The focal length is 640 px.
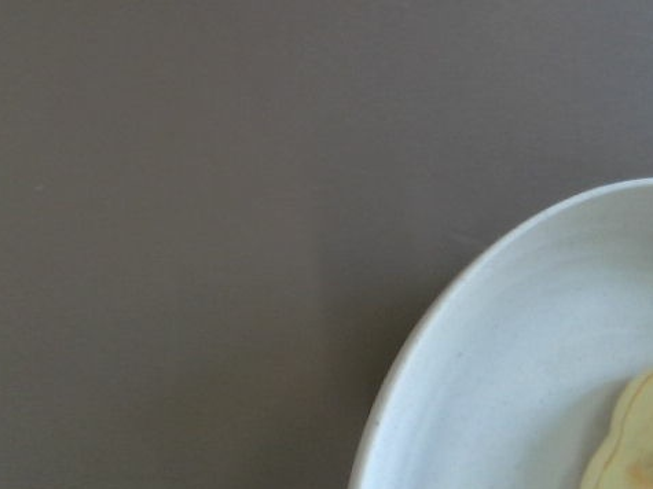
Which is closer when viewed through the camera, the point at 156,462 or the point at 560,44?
the point at 156,462

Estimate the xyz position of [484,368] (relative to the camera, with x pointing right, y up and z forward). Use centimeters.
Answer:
(4.2, -3.3, 17.2)

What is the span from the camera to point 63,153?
16.6 cm

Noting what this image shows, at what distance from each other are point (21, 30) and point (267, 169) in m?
0.076

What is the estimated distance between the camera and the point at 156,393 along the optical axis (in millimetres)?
164

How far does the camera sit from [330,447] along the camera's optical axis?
0.168m

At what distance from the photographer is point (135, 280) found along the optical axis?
166 mm

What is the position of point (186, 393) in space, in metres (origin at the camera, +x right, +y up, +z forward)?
(-0.036, -0.039, 0.165)

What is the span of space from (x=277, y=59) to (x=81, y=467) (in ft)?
0.391

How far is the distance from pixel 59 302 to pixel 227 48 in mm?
81

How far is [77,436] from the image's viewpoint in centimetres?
16.1

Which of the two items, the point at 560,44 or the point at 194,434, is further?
the point at 560,44

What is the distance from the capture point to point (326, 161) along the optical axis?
0.572ft

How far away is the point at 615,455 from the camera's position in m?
0.179

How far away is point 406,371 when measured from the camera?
6.33 inches

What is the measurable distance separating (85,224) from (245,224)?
4.2cm

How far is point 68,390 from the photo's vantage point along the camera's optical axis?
0.529 feet

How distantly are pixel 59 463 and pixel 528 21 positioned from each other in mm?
175

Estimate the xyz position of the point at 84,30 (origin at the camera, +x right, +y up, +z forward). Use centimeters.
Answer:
(-6.5, 5.8, 17.0)

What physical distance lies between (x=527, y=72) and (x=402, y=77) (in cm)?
3.6
